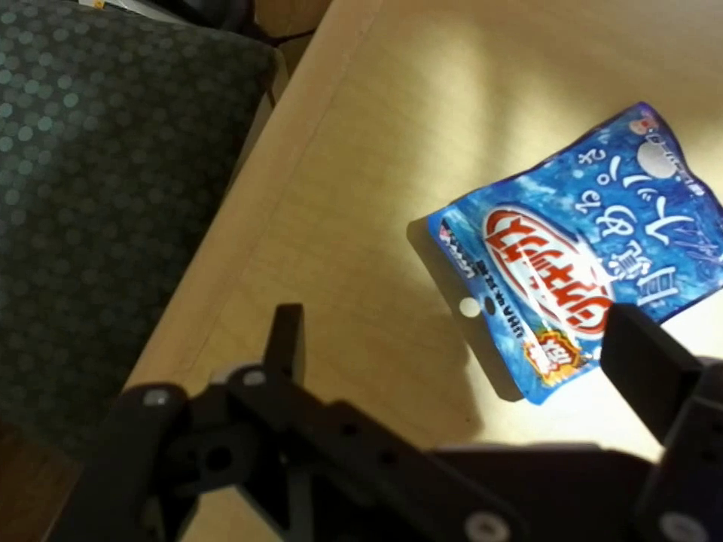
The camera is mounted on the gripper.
point (x=78, y=238) distance from viewpoint: 21 inches
pixel of the sachet: (x=592, y=248)
